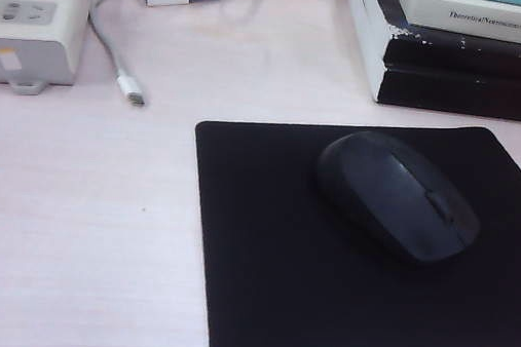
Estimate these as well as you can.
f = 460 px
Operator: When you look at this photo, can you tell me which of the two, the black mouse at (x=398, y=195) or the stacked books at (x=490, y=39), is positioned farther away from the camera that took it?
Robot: The stacked books is further.
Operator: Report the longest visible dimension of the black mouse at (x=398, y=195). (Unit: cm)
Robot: Looks like 9.3cm.
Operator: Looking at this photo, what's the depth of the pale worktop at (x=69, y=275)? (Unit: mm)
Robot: I'd say 212mm.
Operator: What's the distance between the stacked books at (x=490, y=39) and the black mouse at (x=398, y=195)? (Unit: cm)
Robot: I get 19.9cm.
